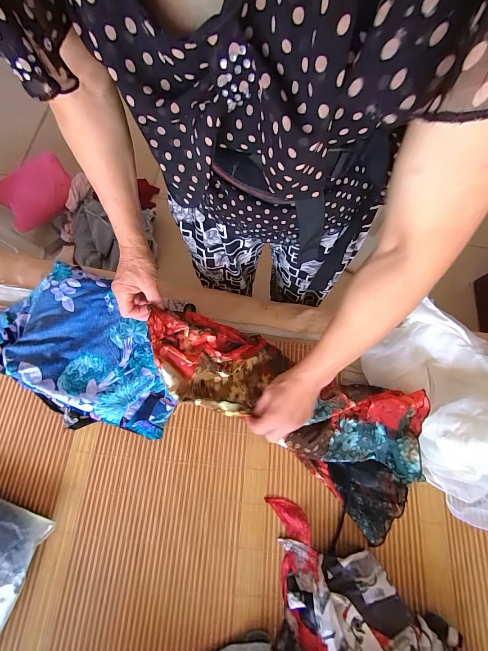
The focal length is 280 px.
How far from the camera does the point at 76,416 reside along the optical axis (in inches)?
18.90

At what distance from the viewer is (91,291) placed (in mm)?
535

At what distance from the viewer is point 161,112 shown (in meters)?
0.169

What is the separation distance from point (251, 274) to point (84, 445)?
1.557 ft

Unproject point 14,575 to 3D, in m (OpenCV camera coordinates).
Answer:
(-0.330, 0.359, 0.403)

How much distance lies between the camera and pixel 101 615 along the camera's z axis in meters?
0.427

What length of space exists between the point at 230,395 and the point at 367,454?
0.264 m

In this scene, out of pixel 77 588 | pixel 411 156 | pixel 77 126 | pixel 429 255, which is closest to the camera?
pixel 411 156

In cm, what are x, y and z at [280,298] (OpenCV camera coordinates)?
(9.3, -7.0, 72.3)

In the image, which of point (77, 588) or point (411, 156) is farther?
point (77, 588)

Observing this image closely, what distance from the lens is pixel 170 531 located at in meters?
0.459

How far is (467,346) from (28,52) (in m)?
0.643

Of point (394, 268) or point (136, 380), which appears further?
point (136, 380)

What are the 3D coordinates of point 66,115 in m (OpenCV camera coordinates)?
(-0.190, -0.225, 0.301)

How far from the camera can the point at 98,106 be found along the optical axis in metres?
0.311

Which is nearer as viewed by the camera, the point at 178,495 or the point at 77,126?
the point at 77,126

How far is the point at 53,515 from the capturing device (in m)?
0.454

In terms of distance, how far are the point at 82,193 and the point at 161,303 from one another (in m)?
0.867

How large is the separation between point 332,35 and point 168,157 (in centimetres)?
14.9

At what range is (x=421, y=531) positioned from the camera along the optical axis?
0.478 m

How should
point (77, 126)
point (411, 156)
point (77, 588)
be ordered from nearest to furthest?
point (411, 156) < point (77, 126) < point (77, 588)

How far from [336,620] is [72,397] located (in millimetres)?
515

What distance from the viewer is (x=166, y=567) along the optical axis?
0.446 m
